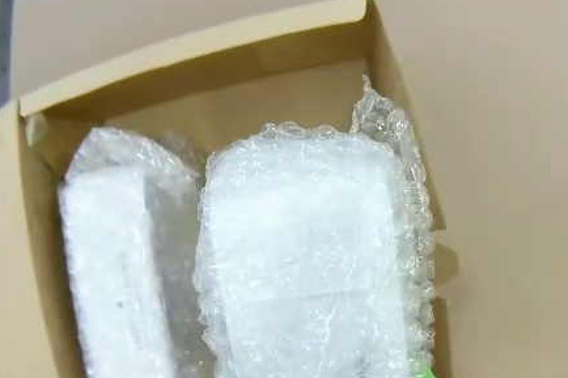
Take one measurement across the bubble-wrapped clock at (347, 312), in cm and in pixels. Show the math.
Physical size ≈ 6.3 cm
Edges: (202, 312), (431, 312)
Size in the image = 431 − 202 = 229 px
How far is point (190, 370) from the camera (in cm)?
21.7
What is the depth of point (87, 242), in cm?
20.6
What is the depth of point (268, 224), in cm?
11.4
